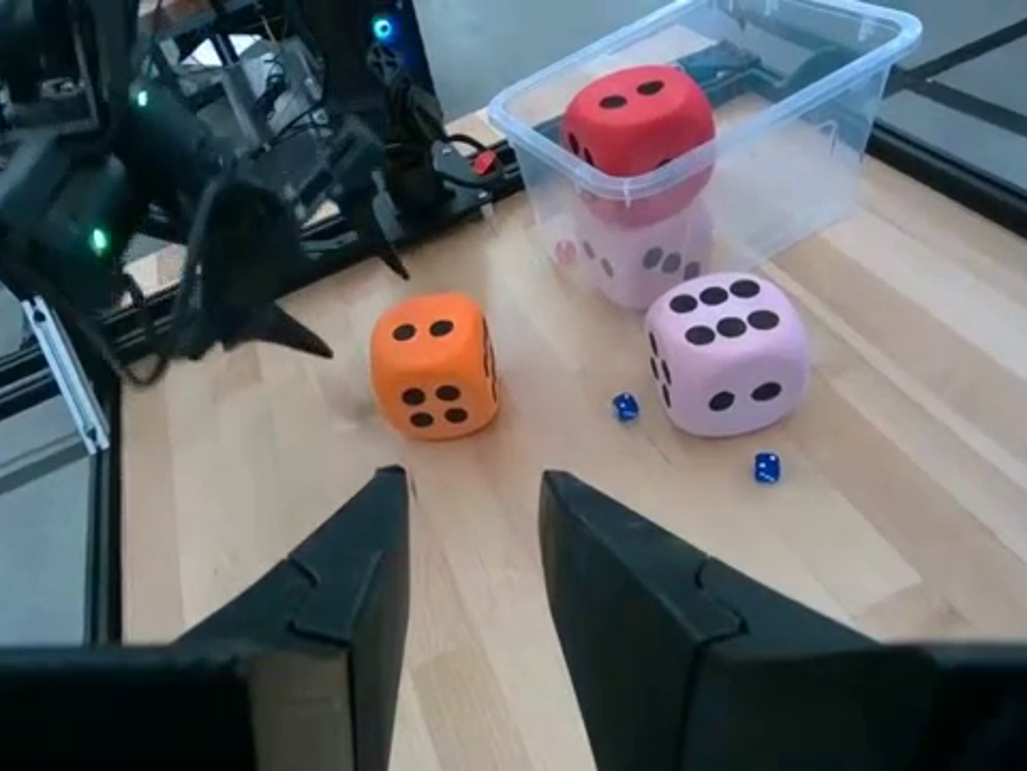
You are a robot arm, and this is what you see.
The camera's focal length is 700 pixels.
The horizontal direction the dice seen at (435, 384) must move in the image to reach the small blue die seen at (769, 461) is right.
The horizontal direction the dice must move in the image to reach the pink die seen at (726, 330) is right.
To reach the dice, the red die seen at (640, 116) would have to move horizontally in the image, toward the left.
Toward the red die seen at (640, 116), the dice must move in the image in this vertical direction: up.
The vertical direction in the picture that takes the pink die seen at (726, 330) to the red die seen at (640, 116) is up.
